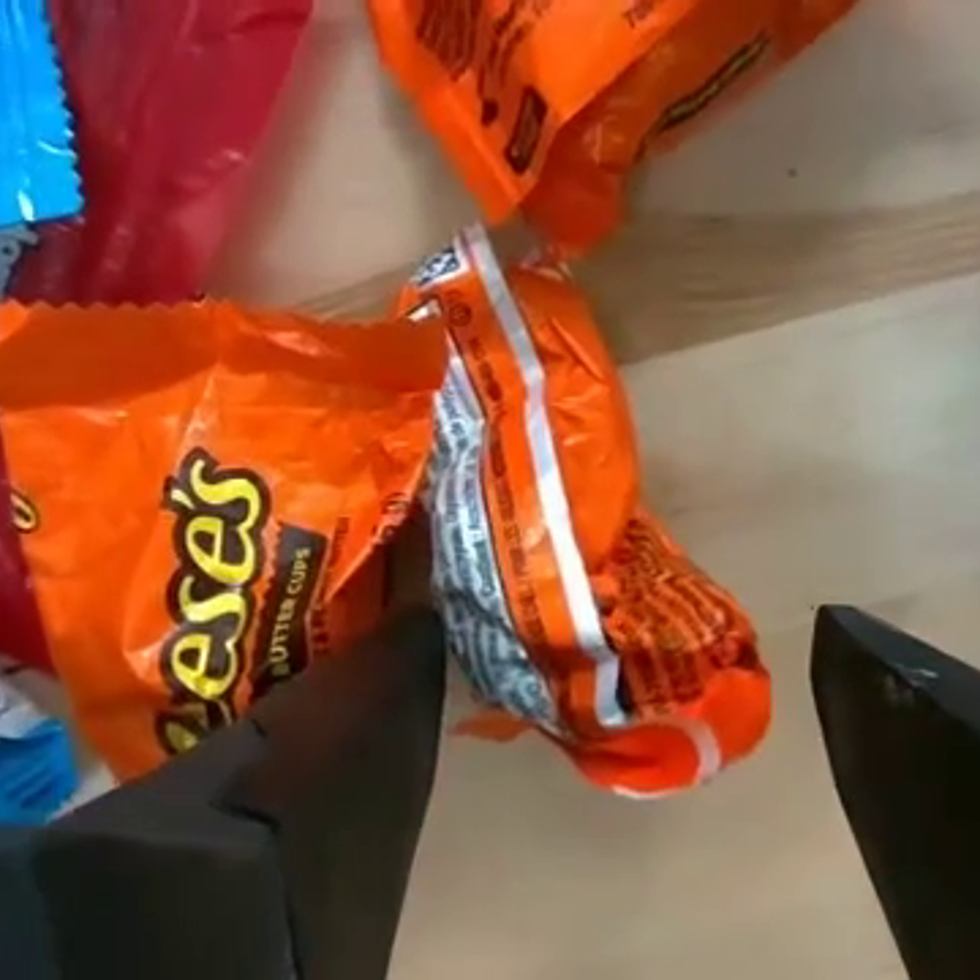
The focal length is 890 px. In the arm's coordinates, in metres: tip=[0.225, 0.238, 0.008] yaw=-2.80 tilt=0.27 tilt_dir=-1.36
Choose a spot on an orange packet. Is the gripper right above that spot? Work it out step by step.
Orange packet: at (553, 532)
Where the gripper would land: (639, 650)
Gap right in the image ≈ -0.011 m
Gap up in the image ≈ 0.017 m
Image right, in the arm's axes = (cos(yaw), sin(yaw)) = (cos(-2.80), sin(-2.80)) = (-0.942, -0.335)
Image up, in the arm's axes = (-sin(yaw), cos(yaw)) = (0.335, -0.942)
Move = gap right · image right + gap up · image up = -0.011 · (-0.942, -0.335) + 0.017 · (0.335, -0.942) = (0.016, -0.012) m
Target = tip + move = (0.225, 0.238) + (0.016, -0.012) = (0.241, 0.226) m
Distance to move = √(0.016² + (-0.012)²) = 0.02000 m
Lined up (within 0.02 m)? 0.02000 ≥ 0.02, so no
